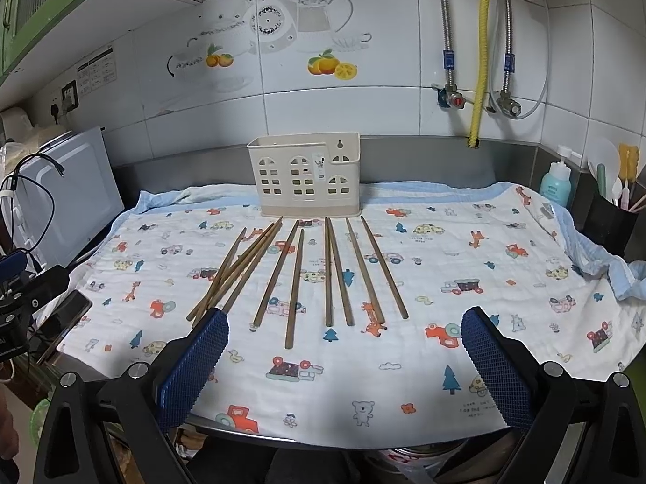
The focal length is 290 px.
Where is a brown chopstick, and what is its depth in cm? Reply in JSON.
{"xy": [300, 245], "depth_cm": 45.4}
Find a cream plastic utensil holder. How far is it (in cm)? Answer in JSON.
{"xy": [305, 173], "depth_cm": 48.5}
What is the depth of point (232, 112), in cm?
57.0
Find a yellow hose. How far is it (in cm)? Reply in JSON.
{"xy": [484, 26], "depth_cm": 40.1}
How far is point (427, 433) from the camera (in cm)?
20.1
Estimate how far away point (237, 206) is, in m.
0.589
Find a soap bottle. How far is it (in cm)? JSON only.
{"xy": [554, 186], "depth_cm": 44.7}
